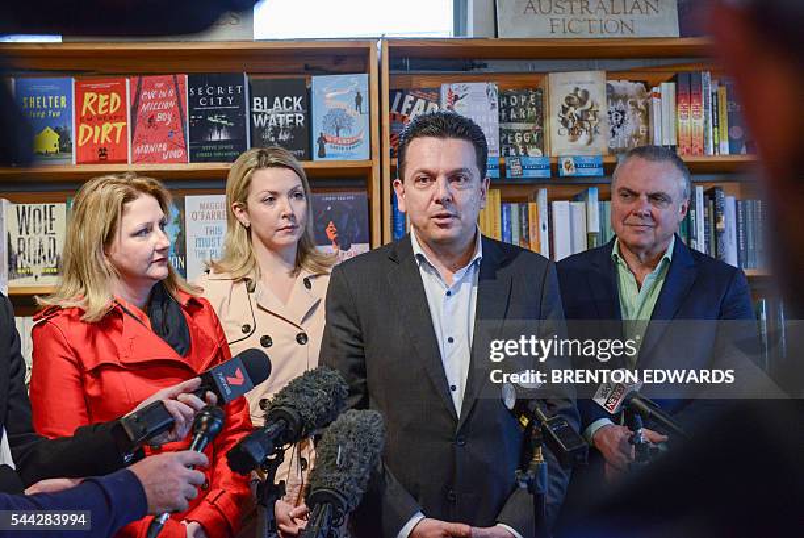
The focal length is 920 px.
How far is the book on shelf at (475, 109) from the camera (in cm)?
306.1
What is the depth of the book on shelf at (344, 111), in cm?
301.4
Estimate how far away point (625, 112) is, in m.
3.090
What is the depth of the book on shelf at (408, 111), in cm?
308.2
